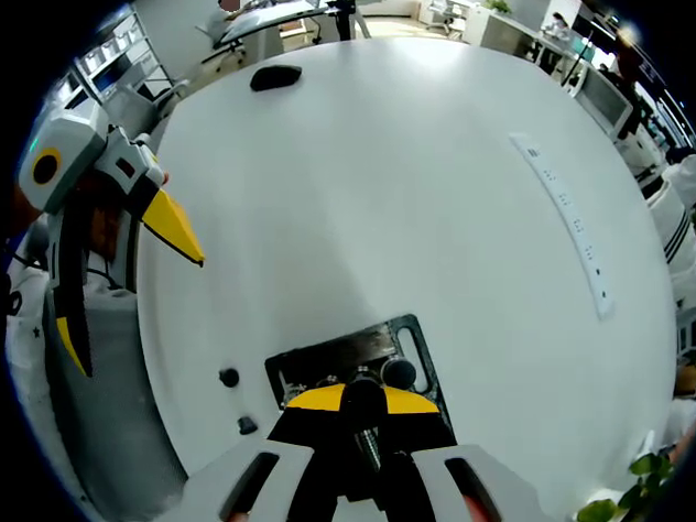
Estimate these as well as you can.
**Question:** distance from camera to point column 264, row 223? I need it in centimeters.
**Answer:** About 22.5 centimeters from the camera.

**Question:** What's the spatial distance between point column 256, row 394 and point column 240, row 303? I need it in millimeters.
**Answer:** Approximately 86 millimeters.

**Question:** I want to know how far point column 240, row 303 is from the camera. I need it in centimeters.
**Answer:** Roughly 20.1 centimeters from the viewpoint.

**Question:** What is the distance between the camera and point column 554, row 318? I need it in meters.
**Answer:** About 0.174 meters from the camera.

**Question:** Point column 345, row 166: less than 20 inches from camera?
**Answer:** yes

